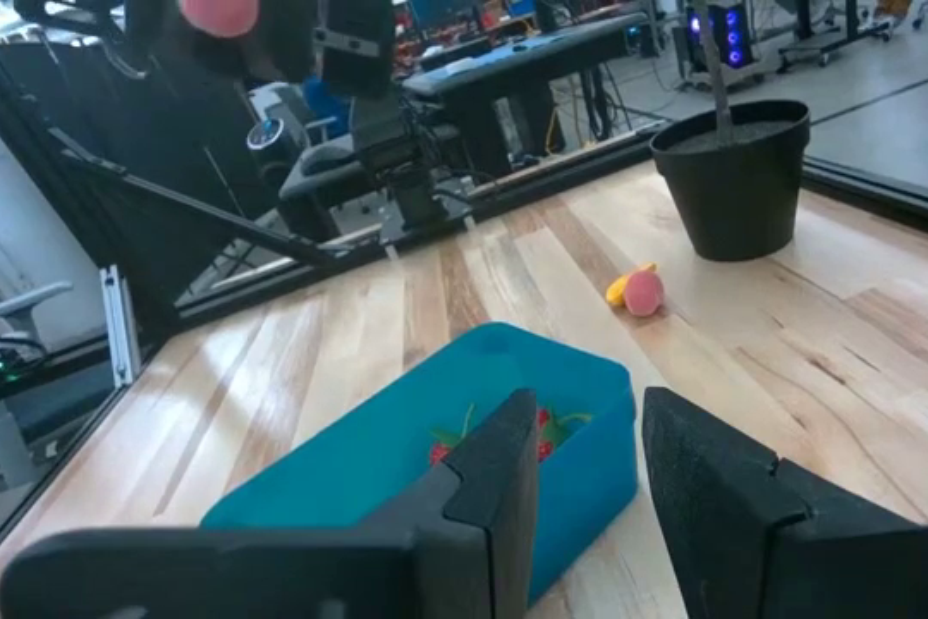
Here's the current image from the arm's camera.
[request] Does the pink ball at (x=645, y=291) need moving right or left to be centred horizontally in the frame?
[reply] left
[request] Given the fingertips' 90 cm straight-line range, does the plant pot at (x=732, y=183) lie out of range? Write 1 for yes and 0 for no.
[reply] 0
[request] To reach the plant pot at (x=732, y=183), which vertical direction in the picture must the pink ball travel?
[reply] up
